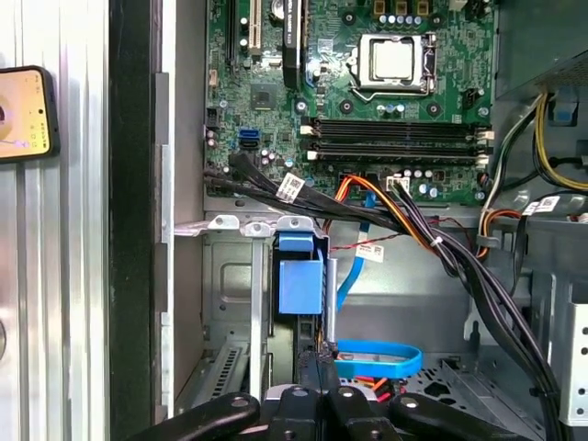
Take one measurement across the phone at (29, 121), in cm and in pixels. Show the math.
Real span ≈ 8.1 cm
Edge pixels: (29, 65), (29, 159)
Span in the image = 159 - 65 = 94 px
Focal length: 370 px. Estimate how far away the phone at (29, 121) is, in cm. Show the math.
Distance from the camera = focal length * real span / span in the image = 370 * 8.1 / 94 = 31.9 cm
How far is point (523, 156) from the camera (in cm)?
32.1
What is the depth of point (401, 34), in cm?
30.4
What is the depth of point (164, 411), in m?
0.169
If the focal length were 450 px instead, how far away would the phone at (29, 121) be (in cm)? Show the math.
Distance from the camera = focal length * real span / span in the image = 450 * 8.1 / 94 = 38.8 cm
